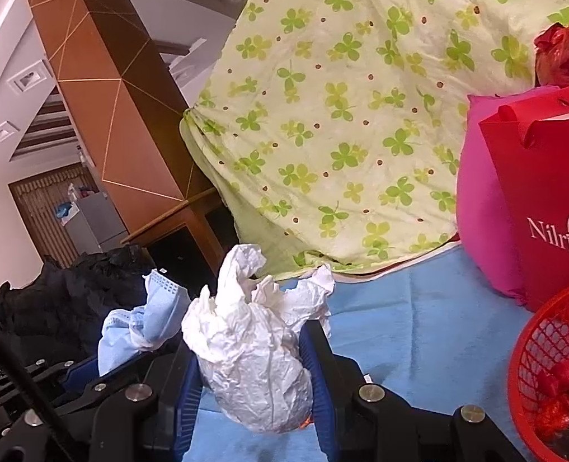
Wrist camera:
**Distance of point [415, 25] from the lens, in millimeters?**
750 mm

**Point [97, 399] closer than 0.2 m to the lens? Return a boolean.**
true

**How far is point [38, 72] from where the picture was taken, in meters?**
2.263 m

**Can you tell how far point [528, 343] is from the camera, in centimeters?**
27.8 cm

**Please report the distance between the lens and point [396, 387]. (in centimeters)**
49.7 cm

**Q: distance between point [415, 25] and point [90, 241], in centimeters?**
397.8 cm

